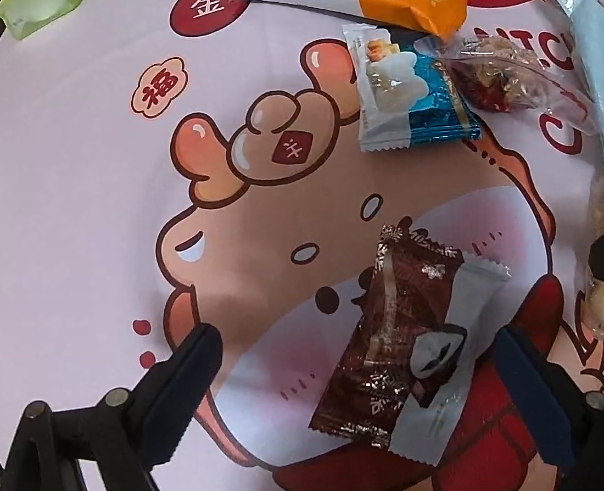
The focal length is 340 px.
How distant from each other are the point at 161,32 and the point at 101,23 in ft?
0.252

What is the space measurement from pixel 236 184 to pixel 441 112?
89mm

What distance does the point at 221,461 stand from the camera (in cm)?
12.1

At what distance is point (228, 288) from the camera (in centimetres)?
13.3

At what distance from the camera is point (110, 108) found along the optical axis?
0.525ft

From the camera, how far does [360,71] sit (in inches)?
5.08

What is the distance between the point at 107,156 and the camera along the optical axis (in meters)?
0.154

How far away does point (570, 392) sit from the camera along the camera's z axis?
5.9 cm

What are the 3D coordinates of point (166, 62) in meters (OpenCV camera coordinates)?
(-0.081, -0.101, 0.161)

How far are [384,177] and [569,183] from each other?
3.72 inches

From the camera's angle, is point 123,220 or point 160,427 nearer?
point 160,427

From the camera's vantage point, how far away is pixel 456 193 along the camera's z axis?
0.424ft

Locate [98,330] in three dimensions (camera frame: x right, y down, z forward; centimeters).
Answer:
(-9.9, 4.1, 13.7)

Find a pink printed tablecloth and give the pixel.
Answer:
[54,147]

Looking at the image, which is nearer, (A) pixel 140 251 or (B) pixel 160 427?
(B) pixel 160 427

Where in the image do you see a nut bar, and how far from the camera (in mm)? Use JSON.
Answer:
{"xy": [504, 81], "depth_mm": 101}

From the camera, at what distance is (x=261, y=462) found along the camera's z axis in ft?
0.391

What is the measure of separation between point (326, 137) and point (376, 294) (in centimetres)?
7.0

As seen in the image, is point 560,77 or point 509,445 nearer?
point 509,445
